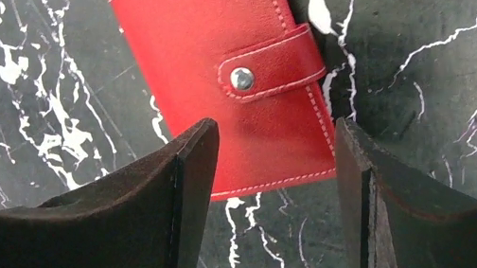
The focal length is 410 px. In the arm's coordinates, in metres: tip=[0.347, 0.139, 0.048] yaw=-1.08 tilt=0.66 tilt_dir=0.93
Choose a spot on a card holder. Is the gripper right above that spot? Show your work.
Card holder: at (225, 57)
Going straight down, the gripper lands at: (289, 110)
Error right in the image ≈ -0.025 m
Error up in the image ≈ 0.021 m
Image right, in the arm's axes = (cos(yaw), sin(yaw)) = (cos(-1.08), sin(-1.08)) = (0.471, -0.882)
Image up, in the arm's axes = (-sin(yaw), cos(yaw)) = (0.882, 0.471)
Move = error right × image right + error up × image up = -0.025 × (0.471, -0.882) + 0.021 × (0.882, 0.471) = (0.007, 0.032) m
Goal = tip + move = (0.347, 0.139) + (0.007, 0.032) = (0.354, 0.171) m
Length of the move = √(0.007² + 0.032²) = 0.033 m
Lined up (within 0.02 m)? 0.033 ≥ 0.02, so no
